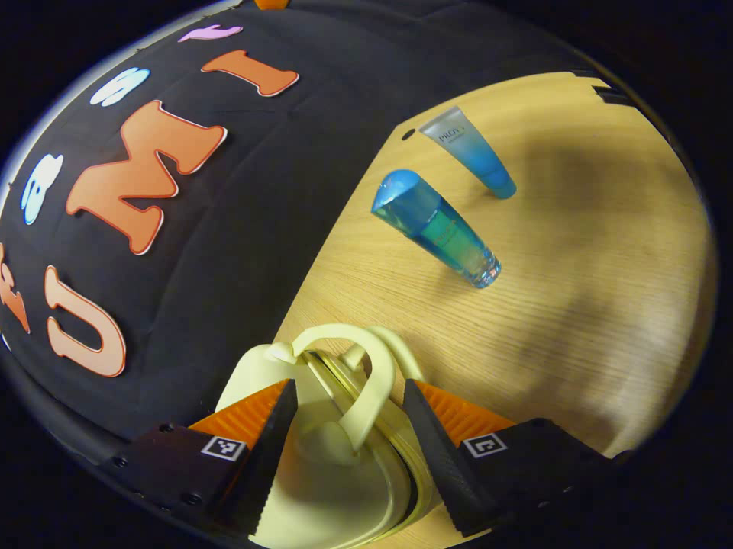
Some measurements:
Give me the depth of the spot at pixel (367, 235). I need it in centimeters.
48.8 cm.
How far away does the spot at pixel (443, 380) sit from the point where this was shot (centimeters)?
About 21.7 cm.
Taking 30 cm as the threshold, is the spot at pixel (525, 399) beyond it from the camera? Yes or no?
no
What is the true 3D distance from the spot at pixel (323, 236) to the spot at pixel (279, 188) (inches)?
About 7.5 in apart.
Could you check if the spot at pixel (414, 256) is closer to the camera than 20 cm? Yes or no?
no
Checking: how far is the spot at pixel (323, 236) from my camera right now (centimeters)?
I'd estimate 65.2 cm.
